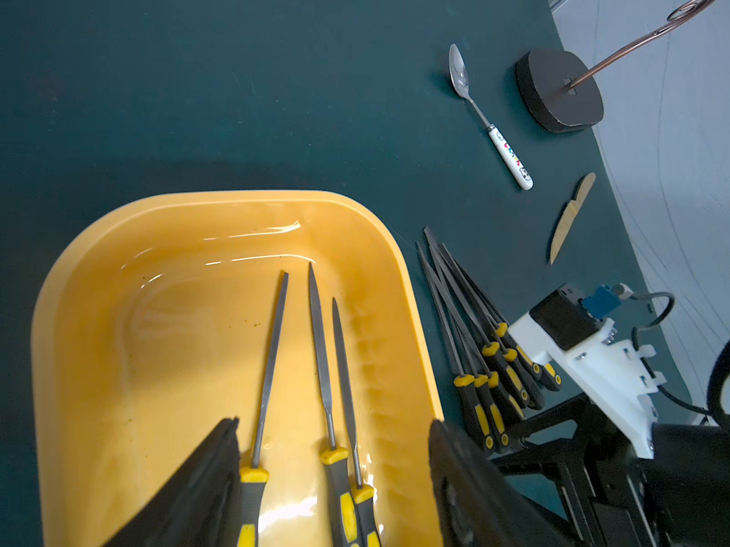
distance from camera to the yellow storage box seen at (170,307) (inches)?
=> Around 6.5 in
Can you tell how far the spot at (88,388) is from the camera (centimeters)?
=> Around 12.4 cm
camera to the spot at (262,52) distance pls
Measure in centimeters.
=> Around 23.5 cm
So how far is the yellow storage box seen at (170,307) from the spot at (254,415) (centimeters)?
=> Around 7.6 cm
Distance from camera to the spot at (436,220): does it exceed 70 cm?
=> No
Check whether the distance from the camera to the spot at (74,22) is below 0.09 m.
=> No
